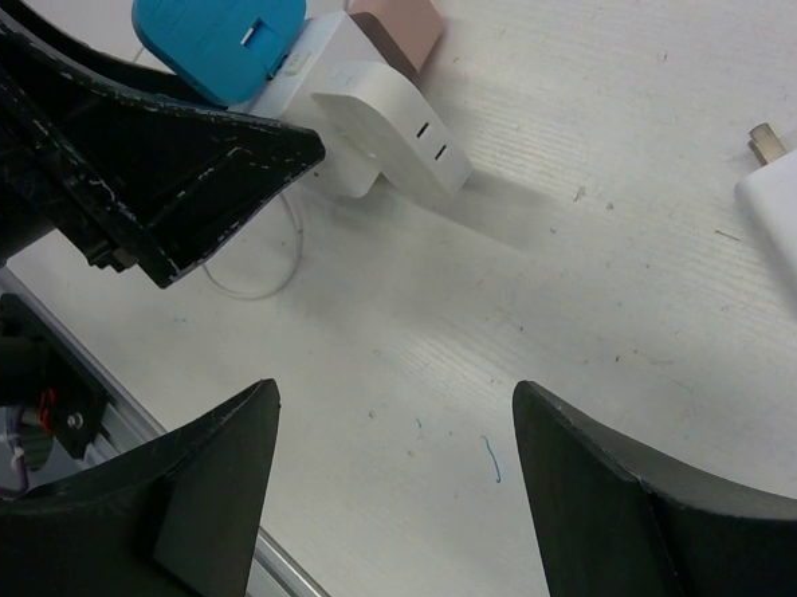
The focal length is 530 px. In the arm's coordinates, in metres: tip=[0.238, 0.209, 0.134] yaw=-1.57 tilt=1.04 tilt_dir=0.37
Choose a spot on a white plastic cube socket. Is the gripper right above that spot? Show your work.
White plastic cube socket: pixel (778, 195)
Where the gripper would land: (534, 380)
Error right in the image ~ 0.097 m
Error up in the image ~ 0.066 m
Image right, in the arm's axes = (cos(yaw), sin(yaw)) = (cos(-1.57), sin(-1.57)) = (0.001, -1.000)
Image up, in the arm's axes = (-sin(yaw), cos(yaw)) = (1.000, 0.001)
Move = error right * image right + error up * image up = 0.097 * (0.001, -1.000) + 0.066 * (1.000, 0.001) = (0.066, -0.097) m
Goal = tip + move = (0.238, 0.209) + (0.066, -0.097) = (0.304, 0.112) m
Length of the move = sqrt(0.066**2 + (-0.097)**2) = 0.117 m
Lined up (within 0.02 m)? 0.117 >= 0.02, so no
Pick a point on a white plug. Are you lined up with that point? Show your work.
White plug: pixel (372, 103)
Where the gripper would land: (534, 380)
Error right in the image ~ -0.028 m
Error up in the image ~ 0.104 m
Image right, in the arm's axes = (cos(yaw), sin(yaw)) = (cos(-1.57), sin(-1.57)) = (0.001, -1.000)
Image up, in the arm's axes = (-sin(yaw), cos(yaw)) = (1.000, 0.001)
Move = error right * image right + error up * image up = -0.028 * (0.001, -1.000) + 0.104 * (1.000, 0.001) = (0.104, 0.028) m
Goal = tip + move = (0.238, 0.209) + (0.104, 0.028) = (0.342, 0.237) m
Length of the move = sqrt(0.104**2 + 0.028**2) = 0.108 m
Lined up (within 0.02 m)? 0.108 >= 0.02, so no
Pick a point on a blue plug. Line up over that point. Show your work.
Blue plug: pixel (223, 46)
Where the gripper would land: (534, 380)
Error right in the image ~ -0.094 m
Error up in the image ~ 0.141 m
Image right, in the arm's axes = (cos(yaw), sin(yaw)) = (cos(-1.57), sin(-1.57)) = (0.001, -1.000)
Image up, in the arm's axes = (-sin(yaw), cos(yaw)) = (1.000, 0.001)
Move = error right * image right + error up * image up = -0.094 * (0.001, -1.000) + 0.141 * (1.000, 0.001) = (0.141, 0.094) m
Goal = tip + move = (0.238, 0.209) + (0.141, 0.094) = (0.379, 0.303) m
Length of the move = sqrt(0.141**2 + 0.094**2) = 0.169 m
Already lined up (within 0.02 m)? 0.169 >= 0.02, so no
